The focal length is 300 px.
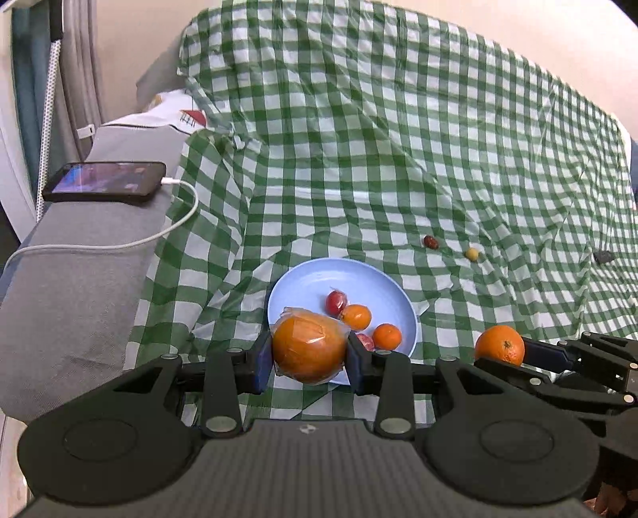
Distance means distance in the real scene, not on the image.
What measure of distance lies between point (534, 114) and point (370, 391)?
3.113 feet

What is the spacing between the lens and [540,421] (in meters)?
0.048

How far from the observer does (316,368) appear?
0.415 ft

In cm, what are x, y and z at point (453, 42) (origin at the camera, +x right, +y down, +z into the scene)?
(36.0, -56.1, 52.1)

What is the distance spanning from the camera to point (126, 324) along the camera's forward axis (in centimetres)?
22.0

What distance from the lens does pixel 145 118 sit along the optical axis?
395 millimetres

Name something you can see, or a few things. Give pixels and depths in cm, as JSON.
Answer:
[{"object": "green-and-white checked cloth", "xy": [399, 159], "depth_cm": 56.4}, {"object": "grey armrest", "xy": [80, 299], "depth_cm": 19.4}, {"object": "light blue plate", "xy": [303, 283], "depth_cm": 41.7}, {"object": "yellow fruit", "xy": [471, 254], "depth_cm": 50.3}, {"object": "phone", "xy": [106, 181], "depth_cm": 27.5}, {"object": "dark red fruit", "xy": [431, 242], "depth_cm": 51.7}]

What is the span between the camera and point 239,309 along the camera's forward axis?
1.244ft

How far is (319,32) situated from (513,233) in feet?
2.112

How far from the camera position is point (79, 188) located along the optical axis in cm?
25.7

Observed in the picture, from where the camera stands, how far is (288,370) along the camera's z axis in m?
0.129

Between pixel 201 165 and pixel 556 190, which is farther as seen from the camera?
pixel 556 190

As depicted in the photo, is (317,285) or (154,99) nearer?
(317,285)

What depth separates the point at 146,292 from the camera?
0.261 m

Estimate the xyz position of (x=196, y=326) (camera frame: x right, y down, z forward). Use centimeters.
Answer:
(-14.0, 7.4, 34.4)

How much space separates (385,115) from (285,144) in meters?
0.231

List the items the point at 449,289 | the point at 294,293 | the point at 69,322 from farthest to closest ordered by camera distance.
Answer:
1. the point at 449,289
2. the point at 294,293
3. the point at 69,322

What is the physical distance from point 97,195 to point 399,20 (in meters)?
0.711
